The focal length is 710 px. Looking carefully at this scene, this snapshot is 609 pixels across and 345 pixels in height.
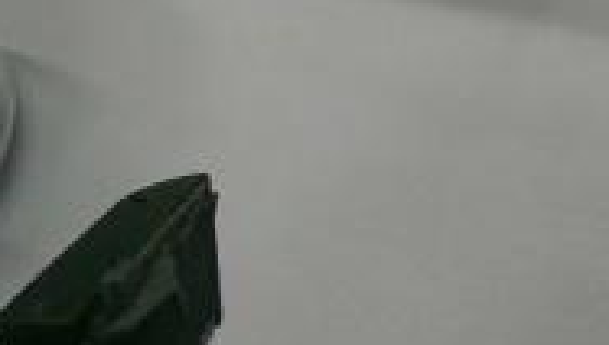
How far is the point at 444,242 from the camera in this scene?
0.177 m

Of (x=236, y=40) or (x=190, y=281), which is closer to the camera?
(x=190, y=281)

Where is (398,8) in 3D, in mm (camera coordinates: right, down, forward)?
(32, -55, 233)

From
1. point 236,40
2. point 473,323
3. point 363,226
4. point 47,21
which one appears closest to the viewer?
point 473,323

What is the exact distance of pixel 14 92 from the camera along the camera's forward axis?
25.5 centimetres

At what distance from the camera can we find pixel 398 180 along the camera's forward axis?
19.2 centimetres

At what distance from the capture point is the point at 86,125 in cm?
23.8

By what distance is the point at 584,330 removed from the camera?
15.4 centimetres

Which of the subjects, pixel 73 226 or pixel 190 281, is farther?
pixel 73 226

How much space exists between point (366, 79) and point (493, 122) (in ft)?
0.141

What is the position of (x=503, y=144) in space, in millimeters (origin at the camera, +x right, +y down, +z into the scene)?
(55, -8, 190)

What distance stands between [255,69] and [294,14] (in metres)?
0.027

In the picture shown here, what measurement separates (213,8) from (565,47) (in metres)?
0.123

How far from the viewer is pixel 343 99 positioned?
0.215 metres

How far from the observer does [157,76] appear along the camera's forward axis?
0.242 m

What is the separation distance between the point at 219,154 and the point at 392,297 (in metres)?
0.072

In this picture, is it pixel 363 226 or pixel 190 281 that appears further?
pixel 363 226

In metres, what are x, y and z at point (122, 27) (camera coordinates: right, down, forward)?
(-0.063, -0.051, 0.263)

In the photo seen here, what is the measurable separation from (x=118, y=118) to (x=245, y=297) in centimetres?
8.3

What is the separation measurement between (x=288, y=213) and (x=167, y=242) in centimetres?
11.1

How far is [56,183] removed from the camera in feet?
0.739

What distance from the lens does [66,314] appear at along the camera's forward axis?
69 millimetres

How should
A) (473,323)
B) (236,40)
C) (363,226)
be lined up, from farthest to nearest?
(236,40), (363,226), (473,323)
